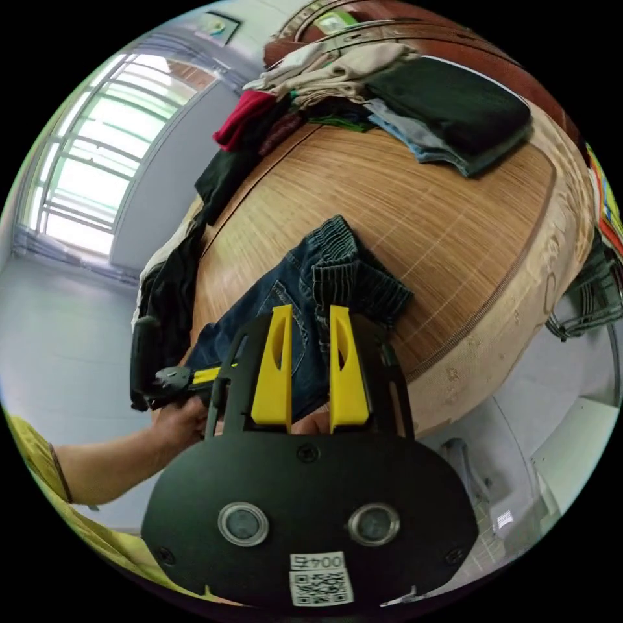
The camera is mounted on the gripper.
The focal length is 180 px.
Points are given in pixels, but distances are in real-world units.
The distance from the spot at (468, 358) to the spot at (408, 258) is 139 mm.
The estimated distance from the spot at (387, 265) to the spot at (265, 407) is 218 mm.
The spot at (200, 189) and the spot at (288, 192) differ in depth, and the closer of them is the spot at (288, 192).
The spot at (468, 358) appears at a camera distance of 148 mm.
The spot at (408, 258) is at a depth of 203 mm.
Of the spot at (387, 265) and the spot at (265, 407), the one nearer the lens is the spot at (265, 407).
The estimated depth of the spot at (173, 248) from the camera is 558 mm.
